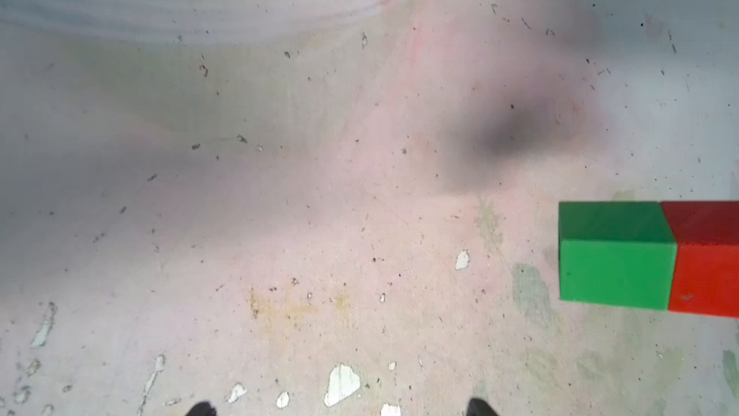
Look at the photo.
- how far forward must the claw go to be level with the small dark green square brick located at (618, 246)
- About 60 millimetres
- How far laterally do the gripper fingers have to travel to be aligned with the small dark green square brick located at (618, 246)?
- Right: 108 millimetres
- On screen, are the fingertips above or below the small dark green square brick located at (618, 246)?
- Below
